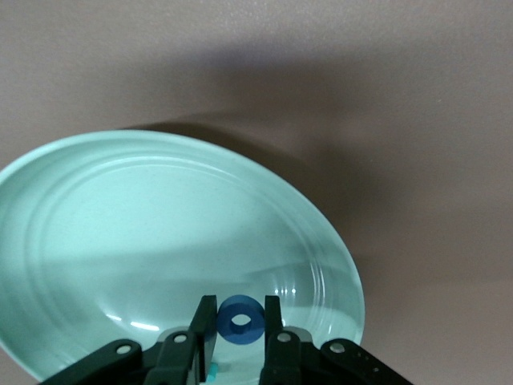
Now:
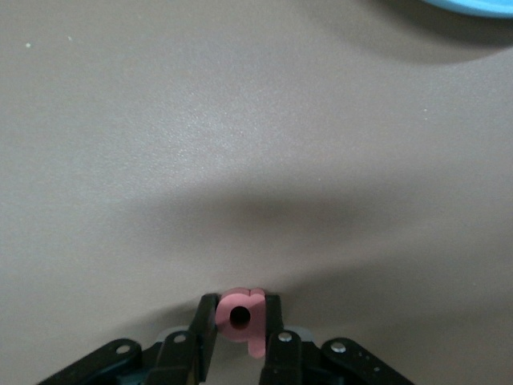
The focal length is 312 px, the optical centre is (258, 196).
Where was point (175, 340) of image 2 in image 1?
on the gripper
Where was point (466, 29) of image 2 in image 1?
out of view
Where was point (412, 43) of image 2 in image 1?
out of view
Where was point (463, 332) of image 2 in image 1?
out of view
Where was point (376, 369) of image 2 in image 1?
on the gripper
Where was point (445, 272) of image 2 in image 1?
out of view
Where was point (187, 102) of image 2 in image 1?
out of view
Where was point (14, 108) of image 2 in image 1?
out of view
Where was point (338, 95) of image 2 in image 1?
out of view
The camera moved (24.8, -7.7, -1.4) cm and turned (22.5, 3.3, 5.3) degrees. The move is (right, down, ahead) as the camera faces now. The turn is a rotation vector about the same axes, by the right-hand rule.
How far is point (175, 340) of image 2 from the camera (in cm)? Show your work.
Match in image 1: it moves with the camera, so can't triangulate
Estimated depth: about 11.6 cm
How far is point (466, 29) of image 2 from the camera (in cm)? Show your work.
Match in image 1: out of view, so can't triangulate
Estimated depth: about 15.3 cm
